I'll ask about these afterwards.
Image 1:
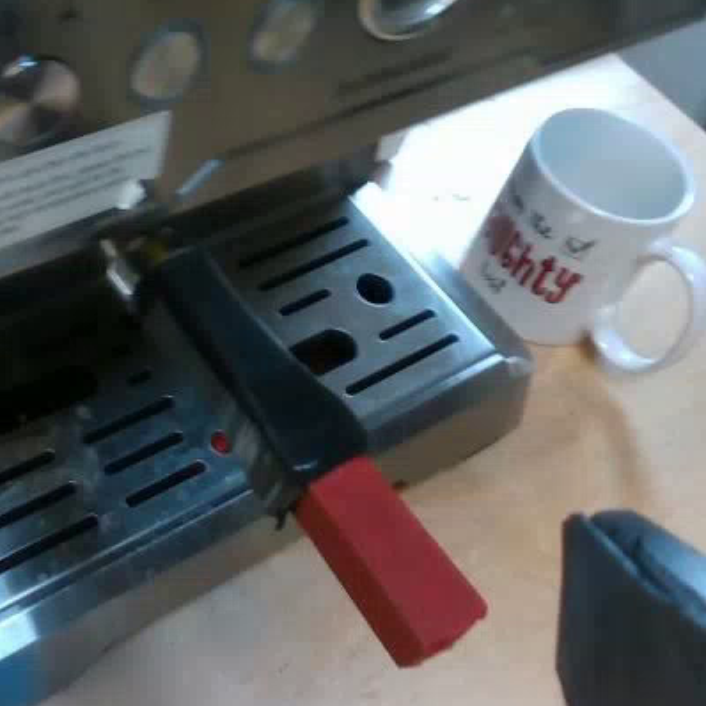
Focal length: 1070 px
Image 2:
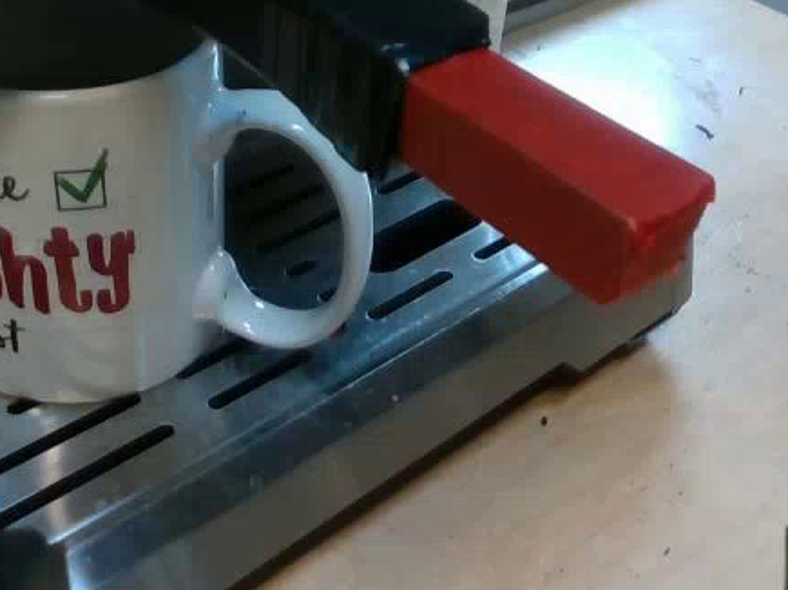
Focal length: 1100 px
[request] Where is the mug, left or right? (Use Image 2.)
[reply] Left
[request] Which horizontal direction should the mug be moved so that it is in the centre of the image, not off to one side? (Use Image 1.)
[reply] Left
